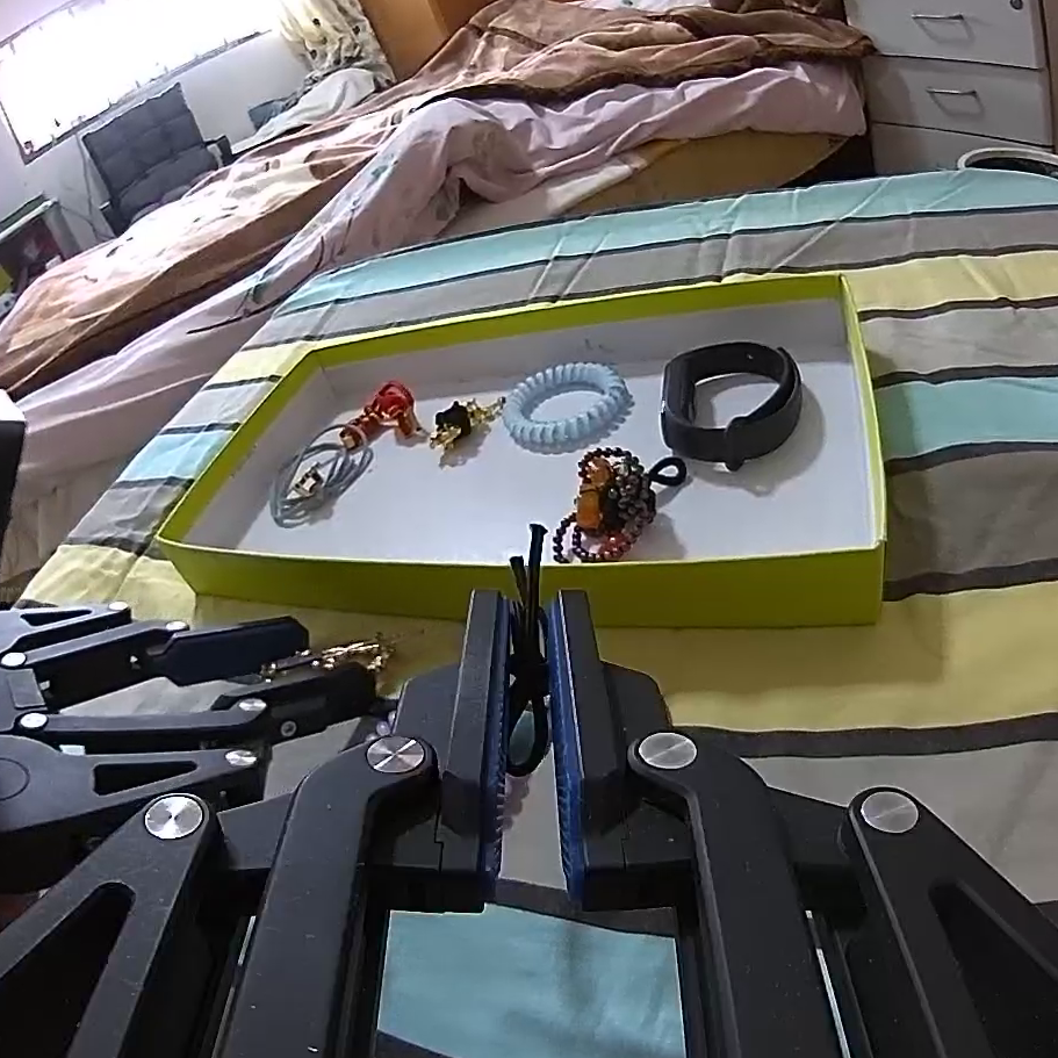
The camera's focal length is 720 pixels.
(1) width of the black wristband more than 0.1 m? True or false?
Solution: False
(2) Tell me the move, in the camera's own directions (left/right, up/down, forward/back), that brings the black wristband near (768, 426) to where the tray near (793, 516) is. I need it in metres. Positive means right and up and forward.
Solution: (0.003, -0.029, -0.018)
